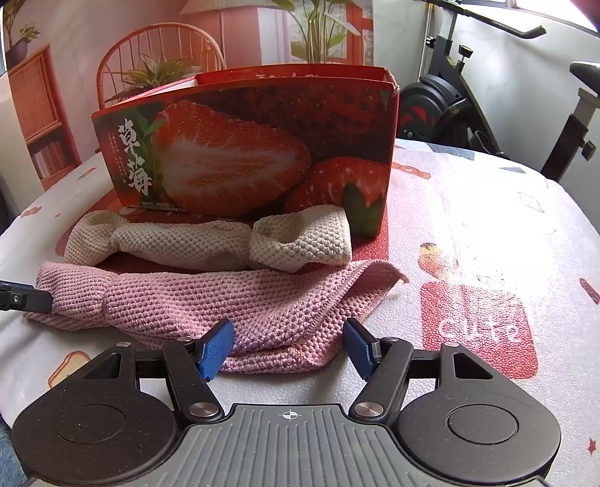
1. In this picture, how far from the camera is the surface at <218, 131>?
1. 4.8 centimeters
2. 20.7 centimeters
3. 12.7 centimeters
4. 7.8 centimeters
2.
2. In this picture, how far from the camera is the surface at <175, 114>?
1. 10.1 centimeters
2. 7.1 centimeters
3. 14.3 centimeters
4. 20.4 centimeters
4.
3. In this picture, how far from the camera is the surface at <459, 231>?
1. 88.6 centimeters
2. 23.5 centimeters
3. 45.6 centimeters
2.
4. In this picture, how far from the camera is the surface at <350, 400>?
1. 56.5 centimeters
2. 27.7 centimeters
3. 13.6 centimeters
3.
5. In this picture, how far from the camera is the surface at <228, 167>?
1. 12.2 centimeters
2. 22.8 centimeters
2.
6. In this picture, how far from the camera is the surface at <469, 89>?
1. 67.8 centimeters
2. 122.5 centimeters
1.
